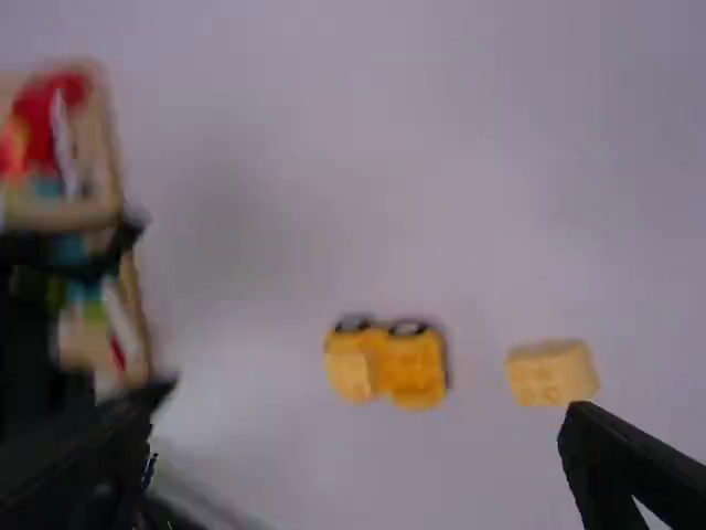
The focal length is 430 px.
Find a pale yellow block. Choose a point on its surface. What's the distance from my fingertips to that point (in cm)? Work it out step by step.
Where the fingertips would meet: at (357, 428), depth ≈ 9.5 cm
Pale yellow block: at (549, 372), depth ≈ 26.6 cm
Forward = object depth - fingertip depth = 26.6 - 9.5 = 17.1 cm
Right of the fingertips ≈ 12.0 cm
Down from the fingertips ≈ 2.9 cm
Total distance = √(forward² + right² + down²) = √(17.1² + 12.0² + 2.9²) = 21.1 cm
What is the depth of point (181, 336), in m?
0.48
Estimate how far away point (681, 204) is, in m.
0.23
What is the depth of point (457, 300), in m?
0.30
